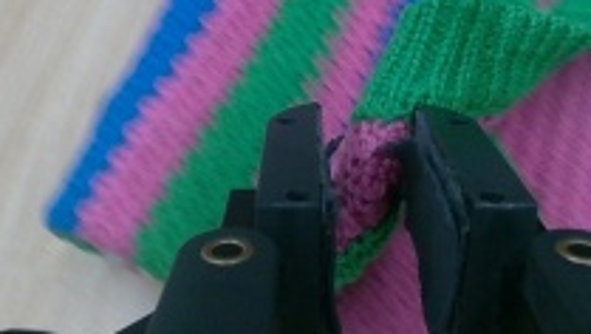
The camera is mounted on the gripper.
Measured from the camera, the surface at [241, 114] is 16.0 centimetres away.
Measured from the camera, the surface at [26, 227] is 16.9 centimetres away.
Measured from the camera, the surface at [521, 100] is 14.0 centimetres away.
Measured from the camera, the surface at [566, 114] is 13.8 centimetres away.
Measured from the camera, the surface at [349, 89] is 15.7 centimetres away.
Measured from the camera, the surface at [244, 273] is 7.1 centimetres away.
